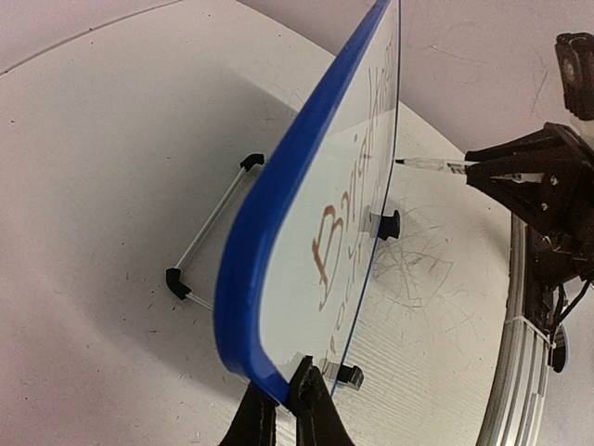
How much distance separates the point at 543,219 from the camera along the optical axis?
17.4 centimetres

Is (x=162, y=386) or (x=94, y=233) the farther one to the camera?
(x=94, y=233)

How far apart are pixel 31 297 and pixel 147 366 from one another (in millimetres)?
107

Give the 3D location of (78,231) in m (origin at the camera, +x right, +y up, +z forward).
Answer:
(-0.173, -0.012, 0.221)

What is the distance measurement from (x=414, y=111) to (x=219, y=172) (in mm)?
404

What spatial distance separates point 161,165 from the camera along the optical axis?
0.919 feet

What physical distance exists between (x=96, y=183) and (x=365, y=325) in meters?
0.27

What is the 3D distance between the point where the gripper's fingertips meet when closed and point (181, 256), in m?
0.17

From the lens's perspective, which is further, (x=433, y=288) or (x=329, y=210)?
(x=433, y=288)

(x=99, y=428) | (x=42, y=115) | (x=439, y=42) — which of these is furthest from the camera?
(x=439, y=42)

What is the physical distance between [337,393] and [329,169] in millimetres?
221

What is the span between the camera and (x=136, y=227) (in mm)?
243

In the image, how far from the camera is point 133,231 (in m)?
0.24

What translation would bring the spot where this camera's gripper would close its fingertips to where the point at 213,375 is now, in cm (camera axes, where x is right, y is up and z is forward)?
(-5.5, -6.3, 11.2)

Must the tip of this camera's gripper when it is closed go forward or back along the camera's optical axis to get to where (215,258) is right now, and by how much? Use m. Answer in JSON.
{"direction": "forward", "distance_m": 0.161}

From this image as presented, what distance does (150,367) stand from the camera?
193 mm

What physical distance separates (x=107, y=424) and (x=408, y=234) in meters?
0.34

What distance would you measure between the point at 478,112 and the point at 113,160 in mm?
549

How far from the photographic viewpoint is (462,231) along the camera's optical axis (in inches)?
15.11

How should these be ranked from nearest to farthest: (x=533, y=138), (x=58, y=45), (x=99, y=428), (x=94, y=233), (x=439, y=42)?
1. (x=99, y=428)
2. (x=533, y=138)
3. (x=94, y=233)
4. (x=58, y=45)
5. (x=439, y=42)

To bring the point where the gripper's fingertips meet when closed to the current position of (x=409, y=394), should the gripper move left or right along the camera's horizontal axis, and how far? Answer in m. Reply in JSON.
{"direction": "right", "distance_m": 0.111}

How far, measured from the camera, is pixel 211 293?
0.24 m

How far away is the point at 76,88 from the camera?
29.1 centimetres

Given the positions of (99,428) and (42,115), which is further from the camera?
(42,115)

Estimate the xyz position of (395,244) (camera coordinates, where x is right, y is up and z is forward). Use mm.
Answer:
(116, -30, 329)

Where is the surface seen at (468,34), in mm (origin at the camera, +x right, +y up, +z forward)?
(290, 295, 396)

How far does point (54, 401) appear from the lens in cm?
15.2
